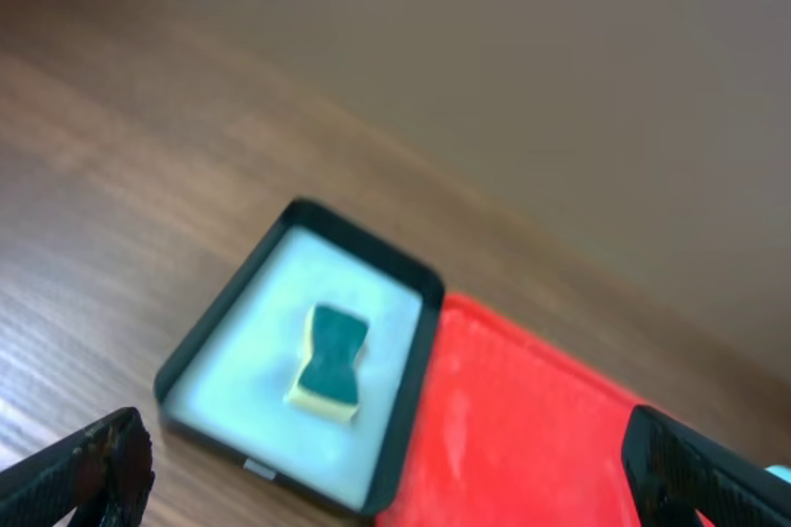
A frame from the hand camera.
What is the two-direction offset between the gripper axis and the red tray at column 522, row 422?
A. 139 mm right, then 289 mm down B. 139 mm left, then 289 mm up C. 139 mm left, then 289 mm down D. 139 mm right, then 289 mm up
A.
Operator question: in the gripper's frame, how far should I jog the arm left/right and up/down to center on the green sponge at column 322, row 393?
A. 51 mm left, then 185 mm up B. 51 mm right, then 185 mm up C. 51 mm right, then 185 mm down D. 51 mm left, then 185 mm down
D.
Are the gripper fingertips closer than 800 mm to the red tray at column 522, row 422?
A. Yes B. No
A.
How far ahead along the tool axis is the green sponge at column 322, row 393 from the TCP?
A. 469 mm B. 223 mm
B.
